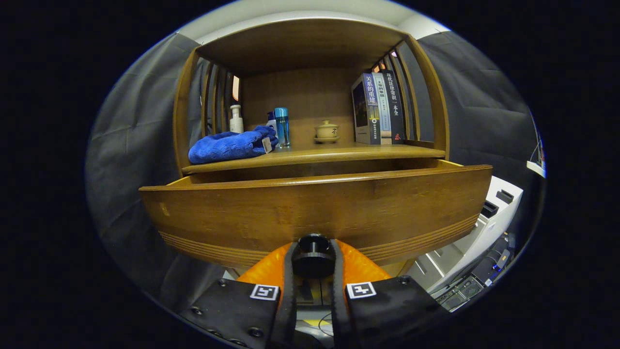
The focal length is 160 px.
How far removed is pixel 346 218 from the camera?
136 millimetres

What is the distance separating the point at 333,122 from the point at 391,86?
0.282m

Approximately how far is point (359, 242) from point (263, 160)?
20.4cm

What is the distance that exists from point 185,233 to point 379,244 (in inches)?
9.43

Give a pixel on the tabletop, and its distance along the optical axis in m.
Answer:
(339,154), 0.251 m

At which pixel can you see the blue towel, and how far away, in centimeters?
(230, 146), 25.7 centimeters

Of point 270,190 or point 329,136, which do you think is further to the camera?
point 329,136

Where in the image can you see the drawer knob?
[313,256]

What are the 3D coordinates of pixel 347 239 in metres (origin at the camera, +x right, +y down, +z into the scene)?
(0.032, 0.065, 0.143)

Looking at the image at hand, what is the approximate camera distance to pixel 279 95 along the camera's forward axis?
539 mm

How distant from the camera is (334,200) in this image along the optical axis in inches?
5.15

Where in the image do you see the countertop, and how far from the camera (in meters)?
(315, 156), 0.253 meters

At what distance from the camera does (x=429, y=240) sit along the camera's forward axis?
14.3 cm

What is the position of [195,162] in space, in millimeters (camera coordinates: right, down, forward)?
(-255, -46, 271)

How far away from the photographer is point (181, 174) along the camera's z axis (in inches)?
9.86

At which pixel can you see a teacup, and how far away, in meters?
[327, 132], 0.489 meters

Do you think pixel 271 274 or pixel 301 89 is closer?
pixel 271 274

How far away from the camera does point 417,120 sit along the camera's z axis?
0.320 m

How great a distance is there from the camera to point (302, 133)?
587 mm

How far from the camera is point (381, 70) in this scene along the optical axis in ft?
1.092

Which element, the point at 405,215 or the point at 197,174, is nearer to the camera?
the point at 405,215

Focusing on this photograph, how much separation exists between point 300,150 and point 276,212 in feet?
0.726
